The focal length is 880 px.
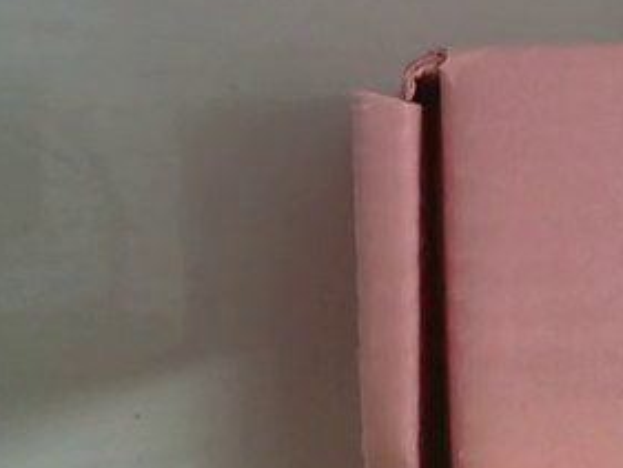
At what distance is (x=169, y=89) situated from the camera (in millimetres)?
111

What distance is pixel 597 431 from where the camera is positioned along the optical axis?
91mm

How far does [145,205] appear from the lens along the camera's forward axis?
0.11 metres

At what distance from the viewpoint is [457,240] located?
90 mm

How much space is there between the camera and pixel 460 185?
0.09m

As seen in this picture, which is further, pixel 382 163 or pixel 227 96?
pixel 227 96

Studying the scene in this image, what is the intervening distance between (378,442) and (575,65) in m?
0.04

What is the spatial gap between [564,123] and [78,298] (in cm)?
6.1

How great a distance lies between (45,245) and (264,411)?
0.120ft

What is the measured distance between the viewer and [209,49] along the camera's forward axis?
11.3 centimetres

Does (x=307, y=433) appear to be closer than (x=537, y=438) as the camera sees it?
No

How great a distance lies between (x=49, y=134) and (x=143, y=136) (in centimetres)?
1.1

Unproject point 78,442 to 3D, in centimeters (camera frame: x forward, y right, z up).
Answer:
(11.1, -2.9, -2.6)

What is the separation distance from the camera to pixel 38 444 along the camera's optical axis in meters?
0.11

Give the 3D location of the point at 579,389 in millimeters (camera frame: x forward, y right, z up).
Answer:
(90, 28, -16)

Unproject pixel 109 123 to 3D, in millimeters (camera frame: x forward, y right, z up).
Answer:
(109, -24, 14)

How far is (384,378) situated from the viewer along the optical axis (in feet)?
0.30

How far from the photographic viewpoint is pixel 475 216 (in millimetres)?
90

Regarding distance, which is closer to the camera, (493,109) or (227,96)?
(493,109)

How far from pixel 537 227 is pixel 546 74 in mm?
16
